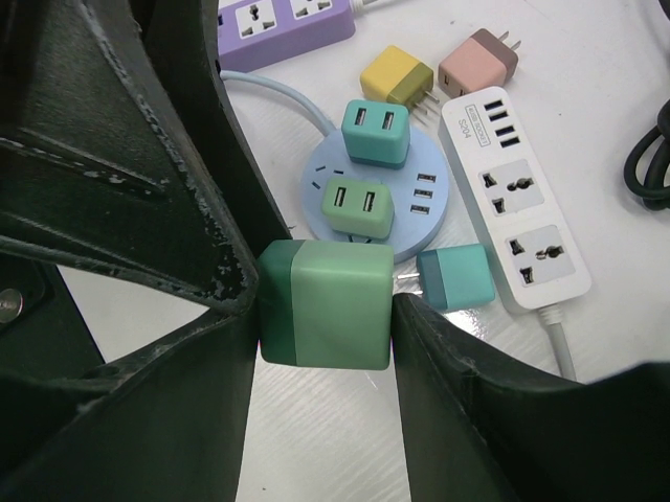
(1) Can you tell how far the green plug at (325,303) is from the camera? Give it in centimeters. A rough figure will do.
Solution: Close to 13 cm.
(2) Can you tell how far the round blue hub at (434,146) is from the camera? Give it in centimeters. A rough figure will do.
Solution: Close to 29 cm.
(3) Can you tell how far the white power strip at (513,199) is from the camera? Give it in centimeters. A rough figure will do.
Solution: Close to 27 cm.
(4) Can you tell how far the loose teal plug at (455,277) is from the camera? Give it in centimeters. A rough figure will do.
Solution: Close to 27 cm.
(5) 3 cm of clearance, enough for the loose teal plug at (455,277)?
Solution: no
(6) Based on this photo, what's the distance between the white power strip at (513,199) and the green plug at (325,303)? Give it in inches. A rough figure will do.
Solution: Roughly 8 in in a straight line.
